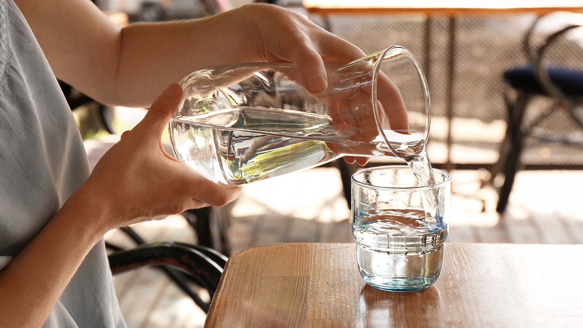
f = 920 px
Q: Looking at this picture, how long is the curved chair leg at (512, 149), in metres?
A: 0.40 metres.
